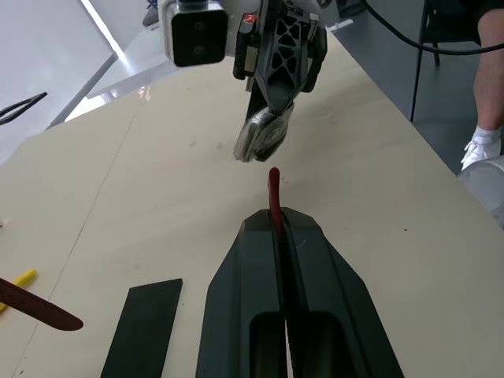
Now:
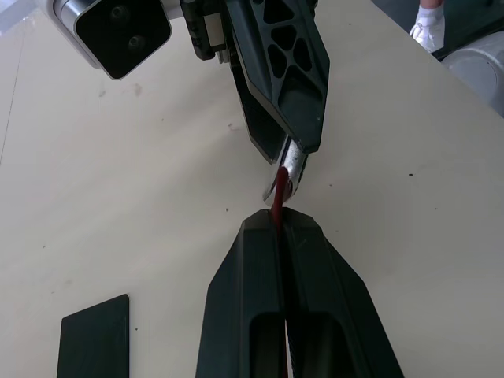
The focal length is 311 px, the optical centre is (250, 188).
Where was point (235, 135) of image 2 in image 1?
[285, 185]
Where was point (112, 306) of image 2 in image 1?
[168, 285]
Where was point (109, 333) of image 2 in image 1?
[163, 302]
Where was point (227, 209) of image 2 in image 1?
hidden
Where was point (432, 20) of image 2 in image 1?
[488, 140]
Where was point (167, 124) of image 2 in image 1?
[237, 171]
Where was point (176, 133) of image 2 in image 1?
[242, 178]
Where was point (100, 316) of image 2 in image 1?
[158, 290]
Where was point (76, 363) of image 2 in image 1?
[133, 319]
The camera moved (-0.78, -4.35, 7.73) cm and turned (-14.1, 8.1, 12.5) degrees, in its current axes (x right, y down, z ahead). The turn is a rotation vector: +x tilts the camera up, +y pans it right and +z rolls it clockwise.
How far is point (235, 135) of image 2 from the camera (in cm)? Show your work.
In image 1: (285, 185)
Lens distortion: small
Without the rotation = (285, 185) rotated by (14.1, -8.1, -12.5) degrees = (231, 104)
Parallax in y = 104 - 135 = -31 px
Pixels from centre = 104 - 188 = -84 px
Depth = (focal length * move down - pixels from centre * move ahead) / parallax = (311 * (-4.35) - (-84) * 7.73) / (-31) = (-1352.85 - (-649.32)) / (-31) = -703.53 / (-31) = 22.7 cm
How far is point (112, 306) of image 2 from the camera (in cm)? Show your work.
In image 1: (168, 285)
Lens distortion: small
Without the rotation = (168, 285) rotated by (14.1, -8.1, -12.5) degrees = (140, 228)
Parallax in y = 228 - 306 = -78 px
Pixels from centre = 228 - 188 = 40 px
Depth = (focal length * move down - pixels from centre * move ahead) / parallax = (311 * (-4.35) - 40 * 7.73) / (-78) = (-1352.85 - 309.2) / (-78) = -1662.05 / (-78) = 21.3 cm
